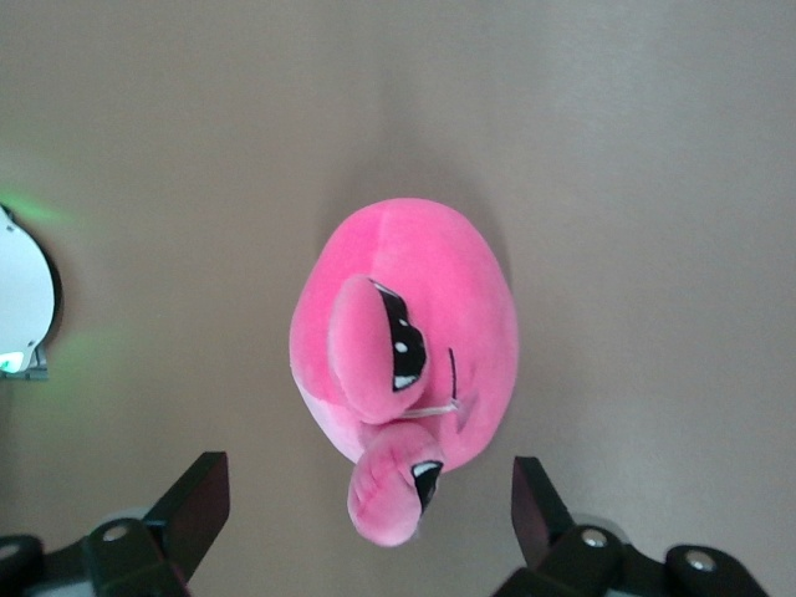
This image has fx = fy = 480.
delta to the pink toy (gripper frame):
Right by 1.2 centimeters, then up by 4.4 centimeters, then forward by 3.5 centimeters.
